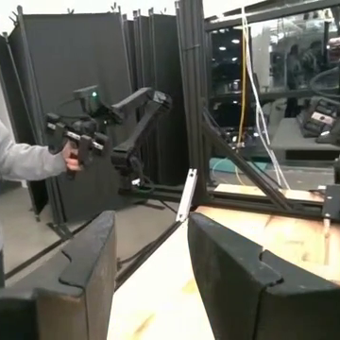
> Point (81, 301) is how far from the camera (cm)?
around 5.5cm
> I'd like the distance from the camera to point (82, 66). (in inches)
around 97.5in
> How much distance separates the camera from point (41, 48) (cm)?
around 226.8cm
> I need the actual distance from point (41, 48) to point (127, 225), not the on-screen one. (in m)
around 1.682m
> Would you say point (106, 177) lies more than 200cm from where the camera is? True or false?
true
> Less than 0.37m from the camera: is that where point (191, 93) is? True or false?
false
